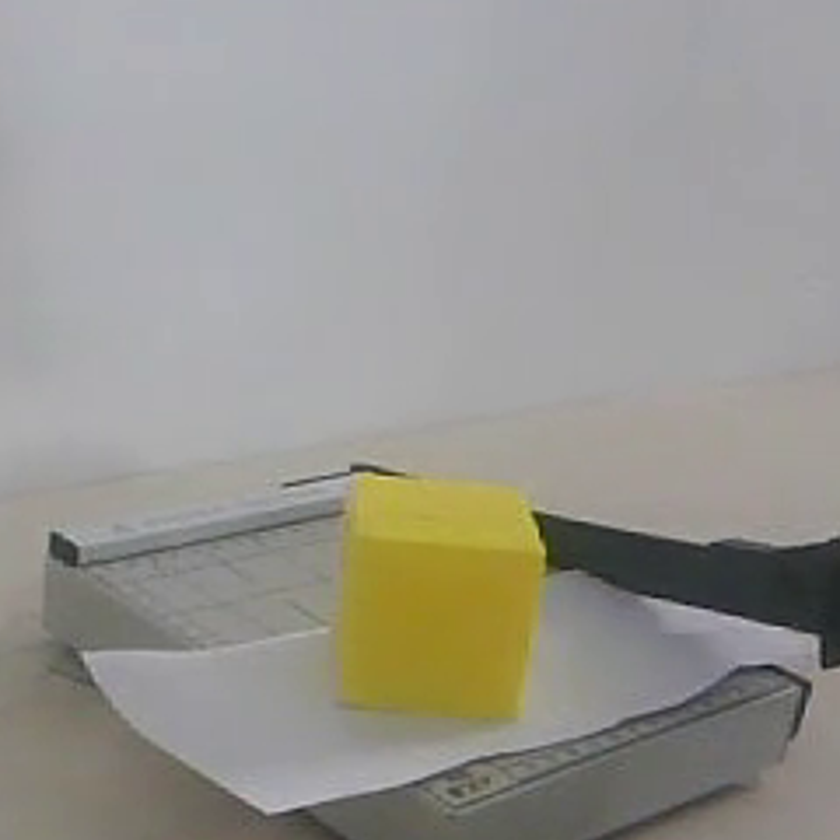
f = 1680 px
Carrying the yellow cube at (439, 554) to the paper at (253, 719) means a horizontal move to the left in the frame.
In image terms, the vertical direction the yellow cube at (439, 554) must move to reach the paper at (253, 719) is down.
